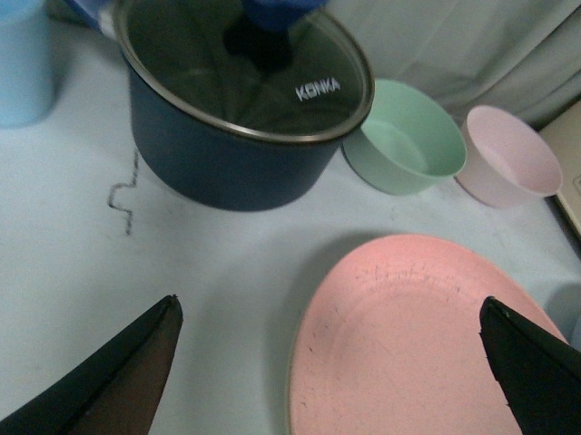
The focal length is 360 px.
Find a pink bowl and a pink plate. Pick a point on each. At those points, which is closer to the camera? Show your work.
Pink bowl: pixel (511, 169), depth ≈ 42.3 cm
Pink plate: pixel (390, 362), depth ≈ 23.8 cm
Comparison: 23.8 < 42.3
Closer: pink plate
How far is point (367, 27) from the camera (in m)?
0.316
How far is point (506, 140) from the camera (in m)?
0.418
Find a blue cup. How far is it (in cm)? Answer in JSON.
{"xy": [27, 86], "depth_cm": 22.7}
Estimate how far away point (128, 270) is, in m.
0.224
